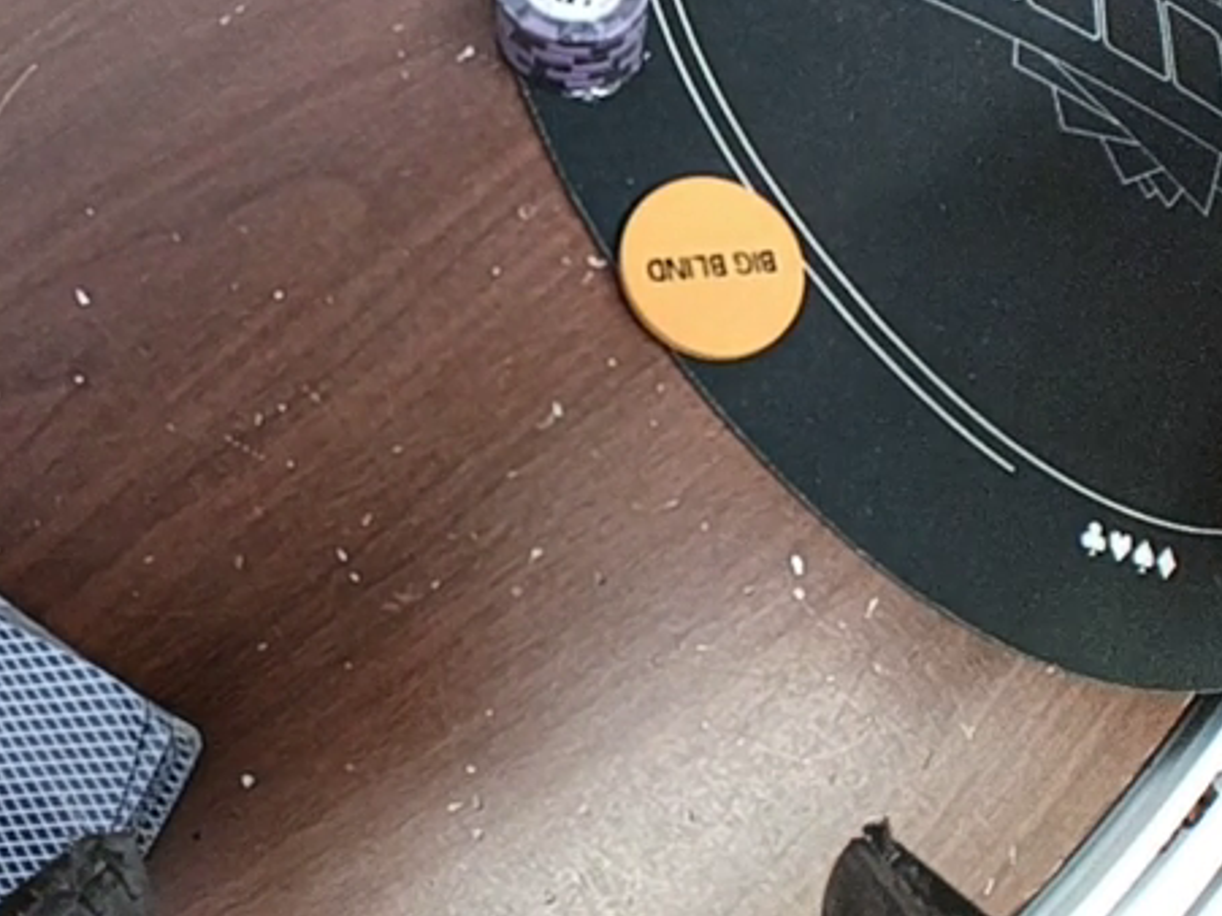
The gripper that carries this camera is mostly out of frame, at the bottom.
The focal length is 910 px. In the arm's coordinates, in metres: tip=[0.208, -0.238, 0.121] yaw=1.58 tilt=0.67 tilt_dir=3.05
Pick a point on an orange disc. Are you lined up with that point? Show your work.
Orange disc: pixel (713, 272)
Spot straight below the gripper: (456, 763)
Gap right in the image ≈ 0.064 m
Gap up in the image ≈ 0.117 m
Image right, in the arm's axes = (cos(yaw), sin(yaw)) = (cos(1.58), sin(1.58)) = (-0.009, 1.000)
Image up, in the arm's axes = (-sin(yaw), cos(yaw)) = (-1.000, -0.009)
Move = gap right * image right + gap up * image up = 0.064 * (-0.009, 1.000) + 0.117 * (-1.000, -0.009) = (-0.118, 0.063) m
Goal = tip + move = (0.208, -0.238) + (-0.118, 0.063) = (0.090, -0.175) m
Distance to move = sqrt((-0.118)^2 + 0.063^2) = 0.134 m
Lined up (within 0.02 m)? 0.134 >= 0.02, so no
